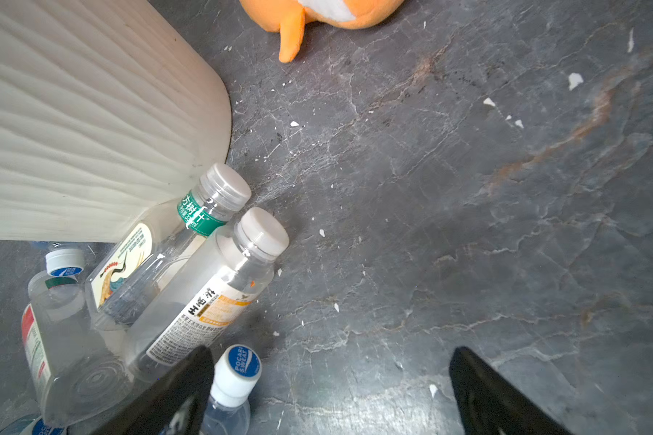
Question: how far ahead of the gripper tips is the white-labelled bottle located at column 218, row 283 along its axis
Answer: 7.1 centimeters

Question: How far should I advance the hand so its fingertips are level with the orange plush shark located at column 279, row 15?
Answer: 20.4 centimeters

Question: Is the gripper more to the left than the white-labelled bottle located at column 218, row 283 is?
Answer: No

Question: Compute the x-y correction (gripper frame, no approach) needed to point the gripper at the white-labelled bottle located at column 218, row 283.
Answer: Left 7.7 centimeters; down 2.7 centimeters

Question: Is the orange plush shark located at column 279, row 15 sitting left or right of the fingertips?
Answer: Left

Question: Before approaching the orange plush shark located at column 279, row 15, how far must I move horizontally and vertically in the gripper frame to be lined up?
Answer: Left 4.3 centimeters; up 13.9 centimeters

